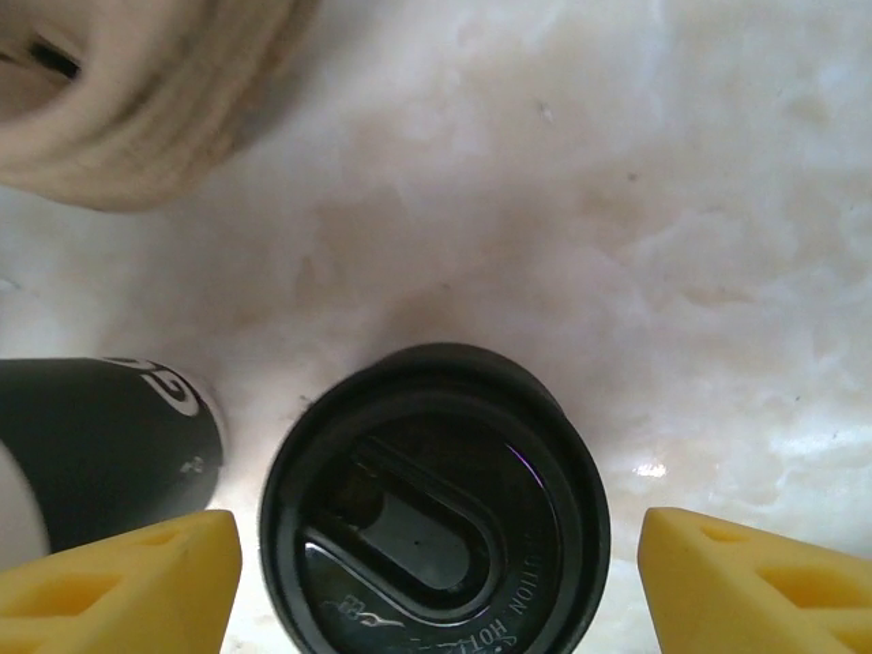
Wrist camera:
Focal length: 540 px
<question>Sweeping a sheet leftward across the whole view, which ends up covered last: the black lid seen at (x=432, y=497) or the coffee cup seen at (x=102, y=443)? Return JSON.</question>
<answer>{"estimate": "the coffee cup"}</answer>
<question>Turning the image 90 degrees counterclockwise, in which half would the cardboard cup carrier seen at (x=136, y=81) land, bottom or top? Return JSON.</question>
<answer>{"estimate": "bottom"}</answer>
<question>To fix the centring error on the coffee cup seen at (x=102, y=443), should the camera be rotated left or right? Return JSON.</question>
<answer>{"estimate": "left"}</answer>
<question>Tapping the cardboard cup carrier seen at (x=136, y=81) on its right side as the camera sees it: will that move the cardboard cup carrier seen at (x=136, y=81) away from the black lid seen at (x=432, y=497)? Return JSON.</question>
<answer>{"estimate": "yes"}</answer>
